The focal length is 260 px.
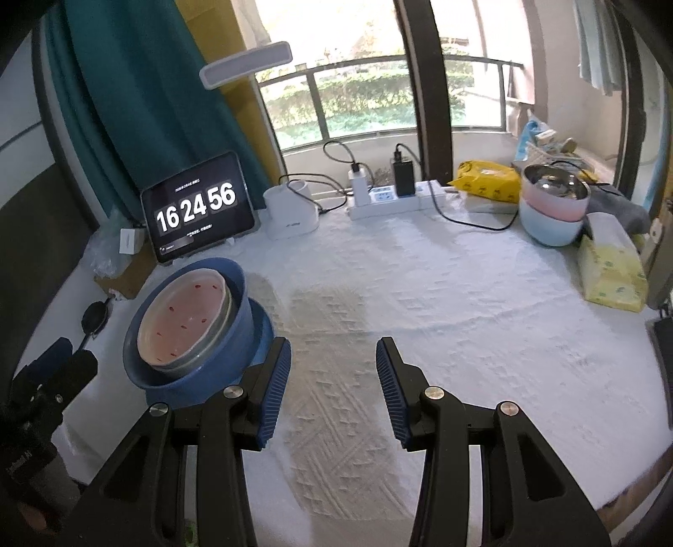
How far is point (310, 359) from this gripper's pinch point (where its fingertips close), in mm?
163

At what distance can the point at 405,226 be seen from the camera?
42.4 cm

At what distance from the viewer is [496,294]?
0.913 ft

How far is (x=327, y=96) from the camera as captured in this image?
1592 mm

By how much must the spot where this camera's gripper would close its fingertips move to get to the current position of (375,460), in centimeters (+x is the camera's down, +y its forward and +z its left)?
(12.6, 5.4, -3.6)

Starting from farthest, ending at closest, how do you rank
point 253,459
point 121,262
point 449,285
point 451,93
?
point 451,93, point 121,262, point 449,285, point 253,459

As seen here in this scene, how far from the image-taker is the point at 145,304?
9.89 inches

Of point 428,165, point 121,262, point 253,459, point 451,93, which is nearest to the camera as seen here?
point 253,459

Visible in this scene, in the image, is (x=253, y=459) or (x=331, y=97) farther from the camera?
(x=331, y=97)

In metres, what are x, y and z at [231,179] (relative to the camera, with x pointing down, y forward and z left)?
(-0.194, 0.474, 0.206)

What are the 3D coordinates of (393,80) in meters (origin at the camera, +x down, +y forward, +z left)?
(-1.431, 1.477, -0.448)

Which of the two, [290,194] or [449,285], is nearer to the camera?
[449,285]

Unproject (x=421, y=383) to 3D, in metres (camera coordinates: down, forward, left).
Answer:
(0.039, 0.084, -0.032)

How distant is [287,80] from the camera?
1481mm

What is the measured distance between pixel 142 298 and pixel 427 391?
1.828 feet

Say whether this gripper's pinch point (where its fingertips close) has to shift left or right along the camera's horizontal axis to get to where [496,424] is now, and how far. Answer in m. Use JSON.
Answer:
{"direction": "right", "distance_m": 0.051}

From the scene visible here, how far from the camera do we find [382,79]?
1.483 meters

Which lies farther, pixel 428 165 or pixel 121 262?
pixel 428 165

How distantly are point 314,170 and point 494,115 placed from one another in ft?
5.338

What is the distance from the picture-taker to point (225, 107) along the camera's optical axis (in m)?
0.376

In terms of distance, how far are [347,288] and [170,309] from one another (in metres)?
0.229

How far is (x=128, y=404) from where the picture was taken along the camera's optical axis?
9.97 inches

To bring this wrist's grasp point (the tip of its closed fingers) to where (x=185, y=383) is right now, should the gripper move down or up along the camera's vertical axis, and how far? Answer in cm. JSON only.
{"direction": "down", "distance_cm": 4.7}

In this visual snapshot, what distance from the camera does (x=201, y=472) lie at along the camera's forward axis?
0.143ft

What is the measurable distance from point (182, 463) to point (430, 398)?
0.282ft

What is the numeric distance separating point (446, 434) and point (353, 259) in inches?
13.29

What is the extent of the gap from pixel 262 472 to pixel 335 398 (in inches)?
4.27
